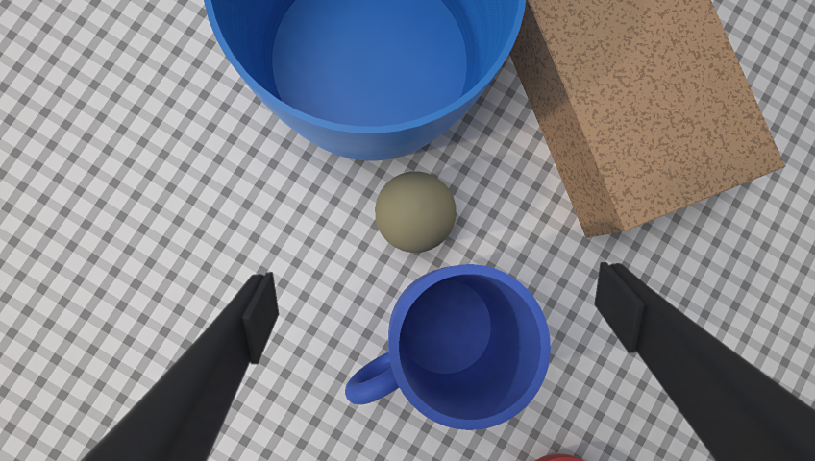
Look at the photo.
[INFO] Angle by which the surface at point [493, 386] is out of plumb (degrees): 2
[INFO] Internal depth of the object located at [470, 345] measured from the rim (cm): 8.4
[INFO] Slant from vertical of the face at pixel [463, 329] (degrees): 90
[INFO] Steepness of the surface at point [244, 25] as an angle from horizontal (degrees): 84
